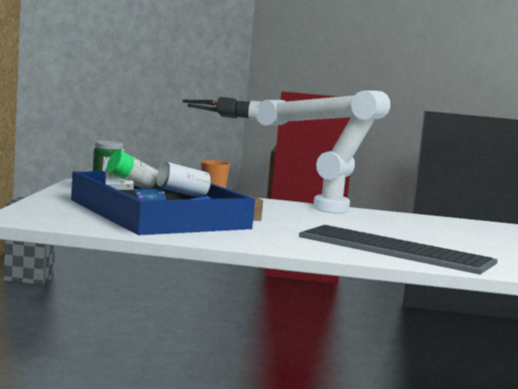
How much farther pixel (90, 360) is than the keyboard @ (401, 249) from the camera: 113 centimeters.
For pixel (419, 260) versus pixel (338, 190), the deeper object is pixel (338, 190).
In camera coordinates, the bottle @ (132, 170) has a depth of 215 centimeters.
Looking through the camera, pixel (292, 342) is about 344 centimeters away.
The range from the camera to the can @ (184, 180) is 214 centimeters.
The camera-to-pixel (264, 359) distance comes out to 323 centimeters.
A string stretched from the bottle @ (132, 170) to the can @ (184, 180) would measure 13 centimeters.
